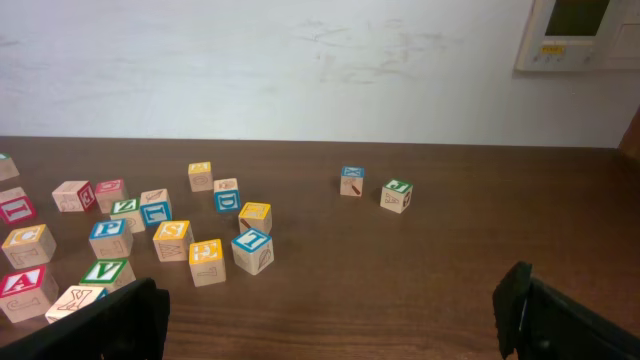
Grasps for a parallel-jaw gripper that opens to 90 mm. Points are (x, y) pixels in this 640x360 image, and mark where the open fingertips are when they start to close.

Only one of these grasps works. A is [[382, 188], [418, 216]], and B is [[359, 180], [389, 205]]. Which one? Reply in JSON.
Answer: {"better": "A", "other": "finger_hits_object"}

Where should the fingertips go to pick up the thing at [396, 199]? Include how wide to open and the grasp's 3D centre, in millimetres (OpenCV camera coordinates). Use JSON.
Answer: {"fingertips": [[373, 198], [416, 205]], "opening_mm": 58, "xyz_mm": [105, 31, 439]}

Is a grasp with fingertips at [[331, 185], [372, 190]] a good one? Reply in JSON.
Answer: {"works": true}

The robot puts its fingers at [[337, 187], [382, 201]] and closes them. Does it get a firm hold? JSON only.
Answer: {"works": false, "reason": "slips"}

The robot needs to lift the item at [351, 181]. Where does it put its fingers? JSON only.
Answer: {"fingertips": [[329, 188], [371, 183]]}

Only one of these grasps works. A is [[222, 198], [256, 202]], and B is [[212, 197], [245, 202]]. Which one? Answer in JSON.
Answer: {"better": "B", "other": "finger_hits_object"}

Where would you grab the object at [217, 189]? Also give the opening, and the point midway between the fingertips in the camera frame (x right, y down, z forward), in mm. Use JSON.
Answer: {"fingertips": [[208, 202], [247, 197]], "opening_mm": 51, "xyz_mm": [-120, 29, 438]}

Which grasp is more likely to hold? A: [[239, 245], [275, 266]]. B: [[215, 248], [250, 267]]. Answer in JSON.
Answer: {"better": "A", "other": "finger_hits_object"}

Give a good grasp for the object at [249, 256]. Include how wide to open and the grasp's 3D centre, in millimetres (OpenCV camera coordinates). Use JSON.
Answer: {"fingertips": [[237, 272], [274, 248]], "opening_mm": 49, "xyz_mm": [-63, 85, 339]}

